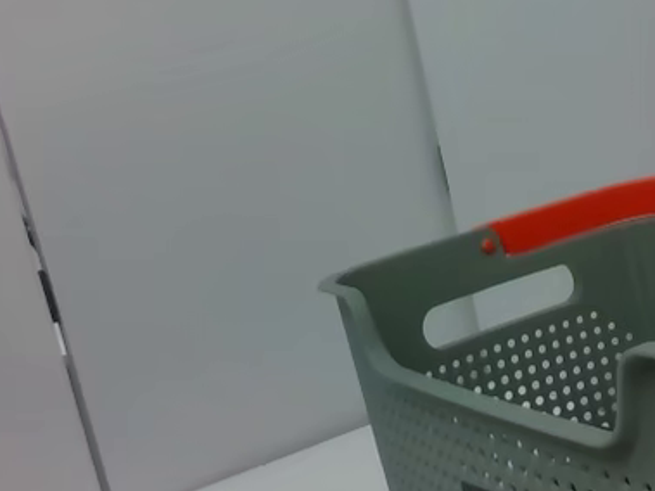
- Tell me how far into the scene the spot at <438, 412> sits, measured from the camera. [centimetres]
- approximately 48 centimetres
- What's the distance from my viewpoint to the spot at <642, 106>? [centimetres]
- approximately 72 centimetres
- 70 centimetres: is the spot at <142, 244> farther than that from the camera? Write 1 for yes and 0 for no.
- 1
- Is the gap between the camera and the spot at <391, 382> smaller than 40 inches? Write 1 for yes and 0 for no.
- 1
